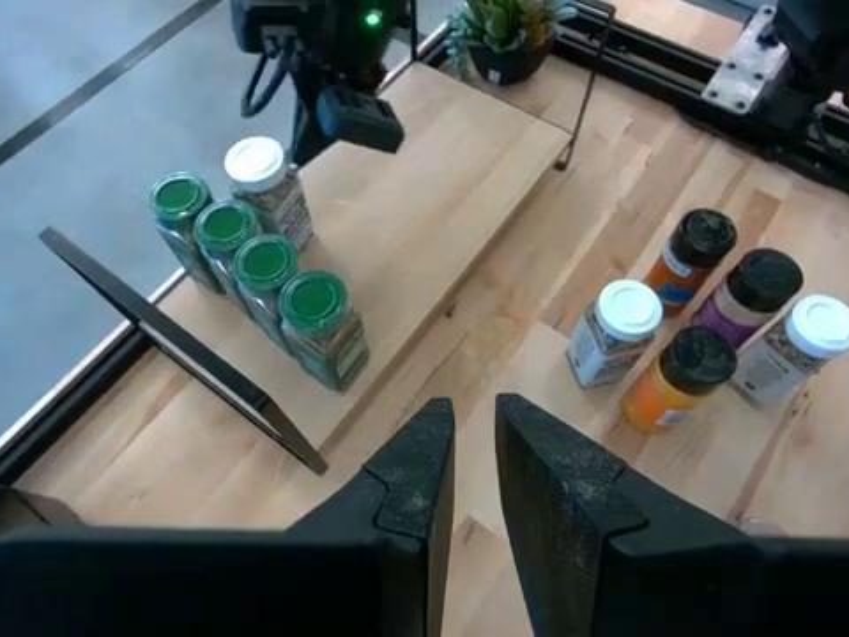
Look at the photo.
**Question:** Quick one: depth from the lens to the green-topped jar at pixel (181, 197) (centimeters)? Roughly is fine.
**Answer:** 41 centimeters.

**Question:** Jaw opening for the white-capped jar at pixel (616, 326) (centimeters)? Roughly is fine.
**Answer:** 5 centimeters.

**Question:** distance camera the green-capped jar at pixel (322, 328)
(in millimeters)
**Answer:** 361 millimeters.

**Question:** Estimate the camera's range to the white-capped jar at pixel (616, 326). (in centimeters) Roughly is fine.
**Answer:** 40 centimeters.

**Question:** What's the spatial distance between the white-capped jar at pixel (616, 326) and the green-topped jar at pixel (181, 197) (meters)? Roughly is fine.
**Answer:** 0.33 meters.

